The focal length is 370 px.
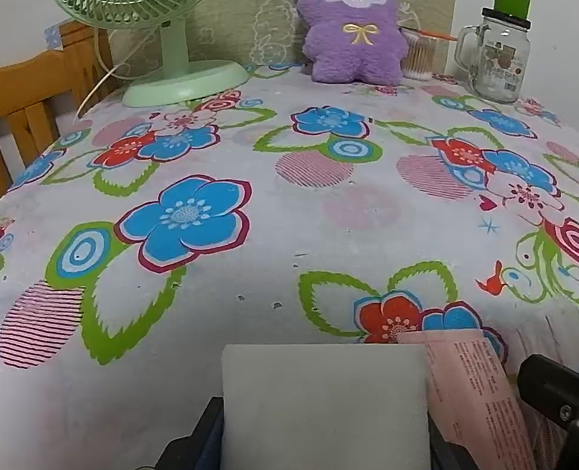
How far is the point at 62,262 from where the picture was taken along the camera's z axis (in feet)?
0.626

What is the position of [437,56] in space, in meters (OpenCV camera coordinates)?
(0.214, -0.286, 0.484)

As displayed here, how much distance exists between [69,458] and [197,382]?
6.2cm

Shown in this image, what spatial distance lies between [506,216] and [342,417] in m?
0.192

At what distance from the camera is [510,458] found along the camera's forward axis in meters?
0.084

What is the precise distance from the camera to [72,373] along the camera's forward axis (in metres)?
0.132

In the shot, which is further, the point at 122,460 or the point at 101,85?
the point at 101,85

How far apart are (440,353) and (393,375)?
3.7 cm

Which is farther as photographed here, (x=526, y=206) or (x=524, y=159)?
(x=524, y=159)

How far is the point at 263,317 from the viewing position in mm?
154

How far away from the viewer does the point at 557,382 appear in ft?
0.284

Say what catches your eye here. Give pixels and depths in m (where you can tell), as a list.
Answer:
- purple plush [353, 21]: 0.416 m
- folded white foam sheet [321, 444]: 0.083 m
- pink packet [478, 403]: 0.103 m
- glass jar mug [499, 52]

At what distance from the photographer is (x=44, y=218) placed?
232 mm

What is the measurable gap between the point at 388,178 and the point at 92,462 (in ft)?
0.769

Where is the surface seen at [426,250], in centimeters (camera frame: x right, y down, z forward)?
(7.2, 0.7, 18.5)

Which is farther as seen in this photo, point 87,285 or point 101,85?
point 101,85

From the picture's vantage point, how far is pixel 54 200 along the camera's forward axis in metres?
0.251

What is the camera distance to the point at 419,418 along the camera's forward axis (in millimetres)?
85
